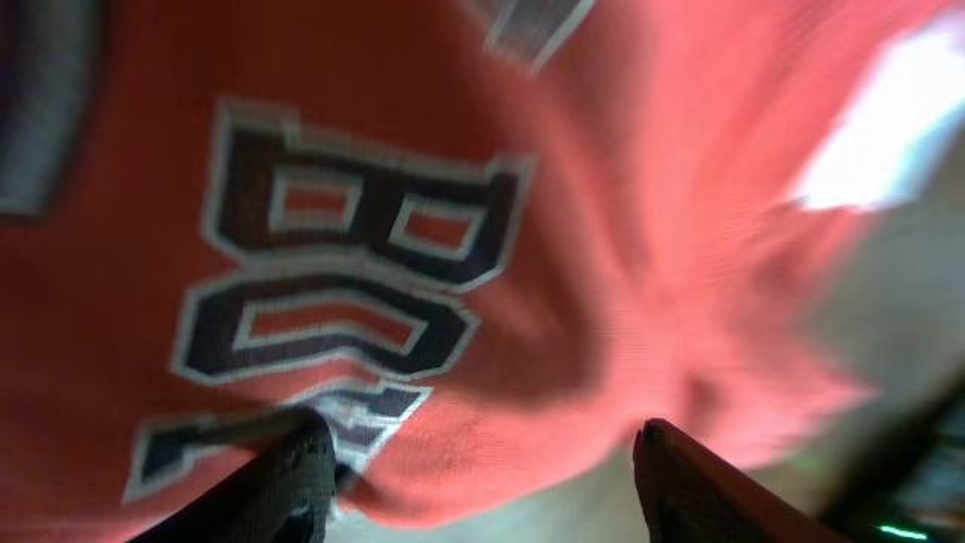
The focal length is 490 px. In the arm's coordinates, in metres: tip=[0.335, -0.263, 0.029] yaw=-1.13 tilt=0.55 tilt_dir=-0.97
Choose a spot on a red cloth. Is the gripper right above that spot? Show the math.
Red cloth: pixel (671, 115)
Spot straight below the gripper: (413, 365)
Gap right in the image ≈ 0.080 m
Gap up in the image ≈ 0.057 m
Image right, in the arm's axes = (cos(yaw), sin(yaw)) = (cos(-1.13), sin(-1.13)) = (0.427, -0.904)
Image up, in the arm's axes = (-sin(yaw), cos(yaw)) = (0.904, 0.427)
Move = gap right × image right + gap up × image up = 0.080 × (0.427, -0.904) + 0.057 × (0.904, 0.427) = (0.086, -0.048) m
Goal = tip + move = (0.335, -0.263) + (0.086, -0.048) = (0.421, -0.311) m
Distance to move = √(0.086² + (-0.048)²) = 0.098 m
Lined up (within 0.02 m)? 0.098 ≥ 0.02, so no
